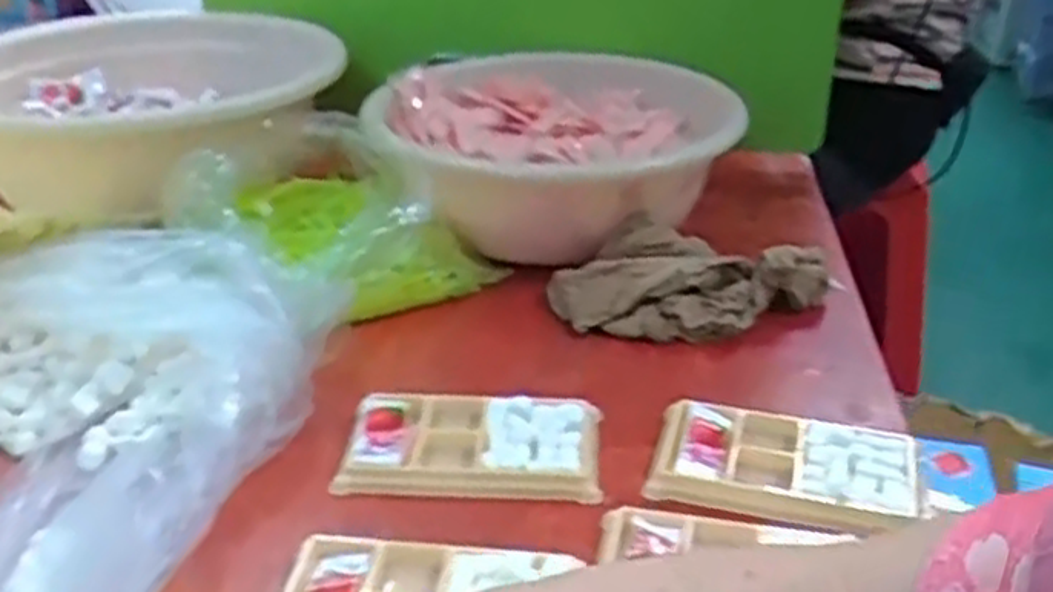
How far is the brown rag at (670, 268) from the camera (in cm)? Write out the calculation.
Endpoints: (554, 272), (819, 304)
True span ≈ 17.6 cm
Apparent span = √((819 − 554)² + (304 − 272)²) = 267 px
Focal length ≈ 1010 px
Depth = focal length × true span ÷ apparent span = 1010 × 17.6 ÷ 267 = 66.6 cm
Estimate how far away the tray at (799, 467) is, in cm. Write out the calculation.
Endpoints: (655, 449), (920, 490)
True span ≈ 14.1 cm
Apparent span = √((920 − 655)² + (490 − 449)²) = 268 px
Depth = focal length × true span ÷ apparent span = 1010 × 14.1 ÷ 268 = 53.1 cm
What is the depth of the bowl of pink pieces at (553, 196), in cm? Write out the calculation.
Endpoints: (359, 117), (749, 117)
True span ≈ 30.4 cm
Apparent span = 749 − 359 = 390 px
Depth = focal length × true span ÷ apparent span = 1010 × 30.4 ÷ 390 = 78.7 cm
